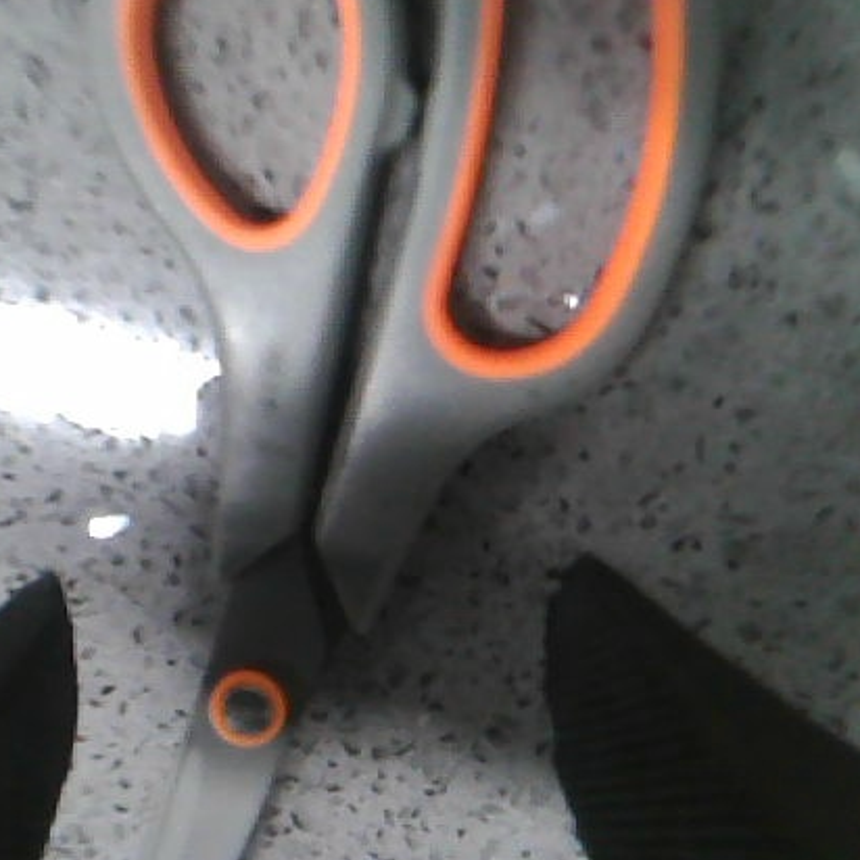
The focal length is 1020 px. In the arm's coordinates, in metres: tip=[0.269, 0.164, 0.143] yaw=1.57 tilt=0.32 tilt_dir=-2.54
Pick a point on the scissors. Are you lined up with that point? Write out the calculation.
Scissors: at (341, 439)
Spot straight below the gripper: (349, 596)
Error right in the picture ≈ -0.001 m
Error up in the picture ≈ 0.021 m
Picture right, in the arm's axes = (cos(yaw), sin(yaw)) = (cos(1.57), sin(1.57)) = (0.001, 1.000)
Picture up, in the arm's axes = (-sin(yaw), cos(yaw)) = (-1.000, 0.001)
Move = error right × picture right + error up × picture up = -0.001 × (0.001, 1.000) + 0.021 × (-1.000, 0.001) = (-0.021, -0.001) m
Target = tip + move = (0.269, 0.164) + (-0.021, -0.001) = (0.248, 0.163) m
Distance to move = √((-0.021)² + (-0.001)²) = 0.021 m
Lined up (within 0.02 m)? 0.021 ≥ 0.02, so no
